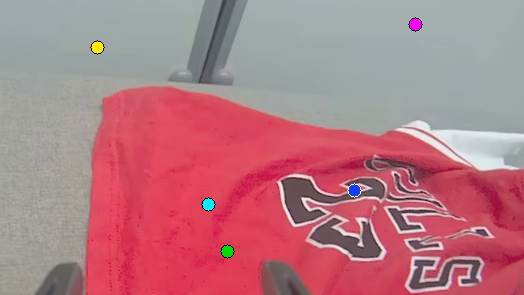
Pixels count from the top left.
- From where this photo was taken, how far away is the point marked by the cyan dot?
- Maybe 27.6 cm.
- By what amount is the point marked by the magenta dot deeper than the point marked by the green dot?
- Depth difference is 63.7 cm.
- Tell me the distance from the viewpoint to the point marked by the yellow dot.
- Looks like 66.3 cm.
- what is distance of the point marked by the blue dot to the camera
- Approximately 34.6 cm.
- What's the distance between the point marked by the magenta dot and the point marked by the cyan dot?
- About 72.3 cm.
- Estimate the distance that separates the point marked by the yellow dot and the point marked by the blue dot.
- Roughly 47.0 cm.
